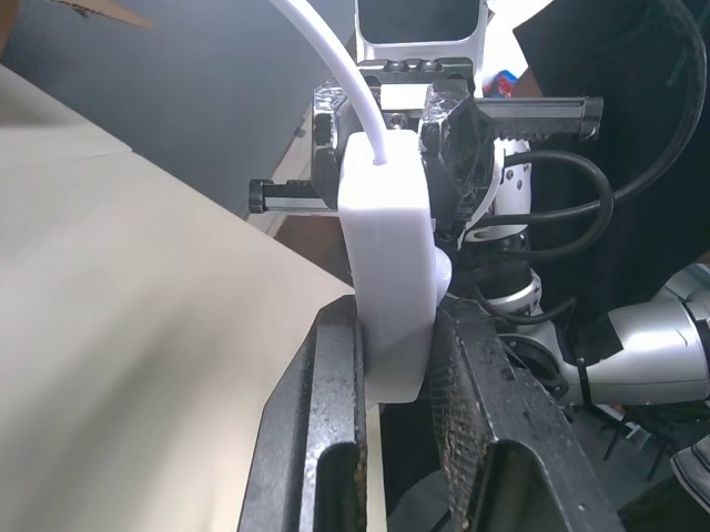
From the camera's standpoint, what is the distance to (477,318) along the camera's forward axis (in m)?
0.080

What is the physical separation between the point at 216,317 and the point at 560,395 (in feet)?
0.894

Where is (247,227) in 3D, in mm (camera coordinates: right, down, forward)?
(-142, -54, 583)

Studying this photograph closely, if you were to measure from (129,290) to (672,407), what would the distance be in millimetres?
405

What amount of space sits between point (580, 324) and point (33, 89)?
26.93 inches

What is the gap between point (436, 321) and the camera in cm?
8.3

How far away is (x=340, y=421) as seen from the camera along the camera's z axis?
0.202 feet

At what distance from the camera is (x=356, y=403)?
0.210 feet

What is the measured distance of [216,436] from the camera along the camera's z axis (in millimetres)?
268

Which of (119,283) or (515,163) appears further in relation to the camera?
(119,283)

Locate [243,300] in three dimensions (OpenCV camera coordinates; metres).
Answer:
(-0.106, 0.031, 0.417)

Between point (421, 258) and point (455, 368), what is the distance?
0.019m

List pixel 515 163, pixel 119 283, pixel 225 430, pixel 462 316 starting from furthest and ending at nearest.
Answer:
pixel 119 283 > pixel 225 430 > pixel 515 163 > pixel 462 316

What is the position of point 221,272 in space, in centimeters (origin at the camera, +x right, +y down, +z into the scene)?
(-13.3, 0.4, 43.8)

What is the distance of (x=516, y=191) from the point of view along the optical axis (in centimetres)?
25.8

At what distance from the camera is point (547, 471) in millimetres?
56

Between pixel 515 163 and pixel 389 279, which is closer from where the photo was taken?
pixel 389 279

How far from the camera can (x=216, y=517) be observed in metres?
0.224

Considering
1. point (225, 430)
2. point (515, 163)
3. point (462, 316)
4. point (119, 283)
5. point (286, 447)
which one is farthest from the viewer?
point (119, 283)

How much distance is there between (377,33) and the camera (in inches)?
6.16

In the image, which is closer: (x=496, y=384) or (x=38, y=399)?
(x=496, y=384)

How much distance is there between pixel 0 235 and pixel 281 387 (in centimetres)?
33.1

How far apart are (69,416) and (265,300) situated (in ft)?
0.757
